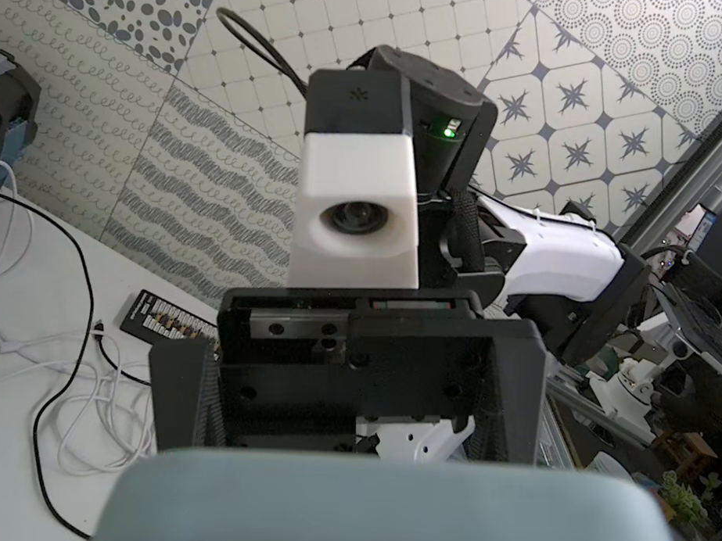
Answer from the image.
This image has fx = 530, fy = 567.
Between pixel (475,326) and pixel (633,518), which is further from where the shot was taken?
Pixel (475,326)
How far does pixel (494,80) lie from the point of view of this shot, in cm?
70 cm
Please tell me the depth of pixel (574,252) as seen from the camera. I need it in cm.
43 cm
